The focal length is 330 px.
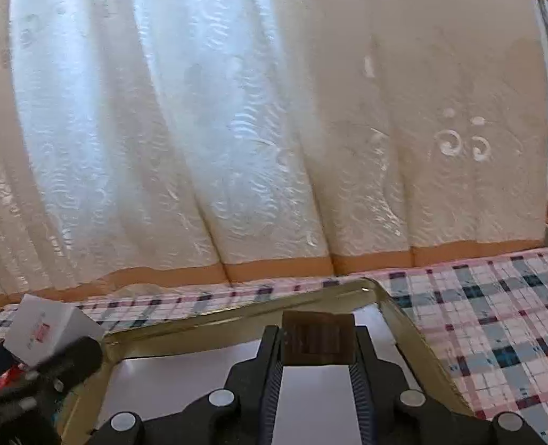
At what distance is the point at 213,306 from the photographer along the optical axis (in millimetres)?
408

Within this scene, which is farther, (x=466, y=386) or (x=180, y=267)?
(x=180, y=267)

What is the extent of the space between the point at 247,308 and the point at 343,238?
0.162 metres

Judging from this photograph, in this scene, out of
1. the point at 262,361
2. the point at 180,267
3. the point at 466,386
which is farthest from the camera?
the point at 180,267

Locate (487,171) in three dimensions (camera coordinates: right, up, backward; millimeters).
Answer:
(247, 66, -324)

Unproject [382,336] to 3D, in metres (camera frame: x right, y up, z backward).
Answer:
(0.097, -0.103, -0.272)

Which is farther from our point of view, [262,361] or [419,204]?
[419,204]

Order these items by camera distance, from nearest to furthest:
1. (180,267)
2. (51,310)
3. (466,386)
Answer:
(51,310)
(466,386)
(180,267)

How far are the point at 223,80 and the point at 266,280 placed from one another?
0.261 meters

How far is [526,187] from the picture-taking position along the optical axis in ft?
1.050

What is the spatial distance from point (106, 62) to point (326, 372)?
1.445ft

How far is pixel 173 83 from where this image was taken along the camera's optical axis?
364 millimetres

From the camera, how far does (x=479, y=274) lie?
13.24 inches

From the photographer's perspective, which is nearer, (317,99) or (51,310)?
(51,310)

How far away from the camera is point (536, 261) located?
0.322 meters

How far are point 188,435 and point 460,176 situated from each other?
37.3 cm

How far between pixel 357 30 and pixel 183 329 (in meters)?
0.356

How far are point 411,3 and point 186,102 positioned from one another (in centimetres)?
28.0

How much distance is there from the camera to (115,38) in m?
0.339

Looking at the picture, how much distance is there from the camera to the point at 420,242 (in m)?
0.381

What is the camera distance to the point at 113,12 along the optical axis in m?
0.325

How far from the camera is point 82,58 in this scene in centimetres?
39.6

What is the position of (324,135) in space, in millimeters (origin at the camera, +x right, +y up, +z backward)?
(55, 100, -361)
